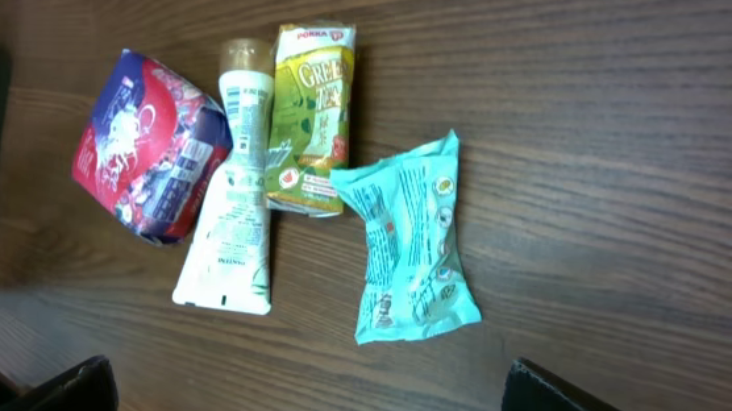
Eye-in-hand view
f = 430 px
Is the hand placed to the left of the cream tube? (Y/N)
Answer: N
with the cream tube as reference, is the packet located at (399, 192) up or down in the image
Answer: up
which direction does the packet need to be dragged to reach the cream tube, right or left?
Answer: left
